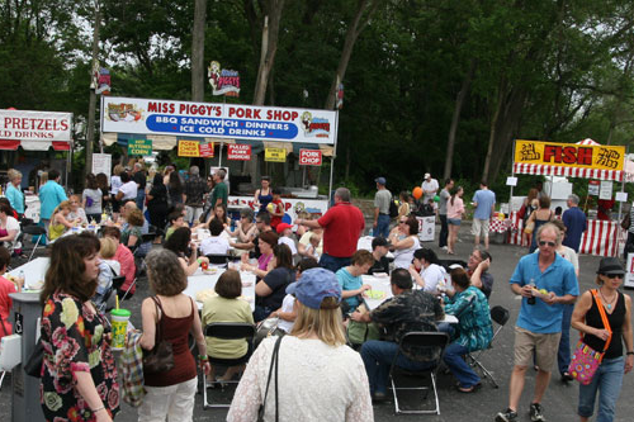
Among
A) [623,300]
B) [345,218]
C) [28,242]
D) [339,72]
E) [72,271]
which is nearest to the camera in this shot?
[72,271]

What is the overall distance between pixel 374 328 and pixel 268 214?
10.2 ft

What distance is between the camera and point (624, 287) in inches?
509

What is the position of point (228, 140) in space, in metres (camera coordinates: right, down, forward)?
(-2.14, -1.72, 17.14)

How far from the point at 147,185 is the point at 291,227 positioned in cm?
827

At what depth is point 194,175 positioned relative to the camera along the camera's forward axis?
1418 centimetres

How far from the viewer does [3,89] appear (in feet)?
100.0

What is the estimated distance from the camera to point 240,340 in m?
6.08

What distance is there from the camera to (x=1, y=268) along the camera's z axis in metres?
6.45

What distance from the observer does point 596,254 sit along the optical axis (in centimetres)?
1767

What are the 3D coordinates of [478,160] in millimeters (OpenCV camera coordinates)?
(8026, -2505, 35251)

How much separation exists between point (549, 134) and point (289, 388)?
33439mm

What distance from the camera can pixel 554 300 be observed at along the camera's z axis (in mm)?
5619

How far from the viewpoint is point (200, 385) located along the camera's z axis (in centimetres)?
651

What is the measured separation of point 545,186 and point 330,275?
19.7 meters

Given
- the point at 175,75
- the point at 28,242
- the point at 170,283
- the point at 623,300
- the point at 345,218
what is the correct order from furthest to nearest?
the point at 175,75, the point at 28,242, the point at 345,218, the point at 623,300, the point at 170,283

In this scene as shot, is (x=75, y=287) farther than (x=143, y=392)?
No

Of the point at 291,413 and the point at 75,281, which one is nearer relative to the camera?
the point at 291,413

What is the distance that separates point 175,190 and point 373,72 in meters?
19.8

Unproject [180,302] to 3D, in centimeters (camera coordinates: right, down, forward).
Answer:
(-80, 53, 409)

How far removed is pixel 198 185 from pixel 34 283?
777 cm

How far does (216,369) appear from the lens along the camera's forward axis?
6.91m

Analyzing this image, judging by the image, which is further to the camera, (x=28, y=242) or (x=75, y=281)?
(x=28, y=242)
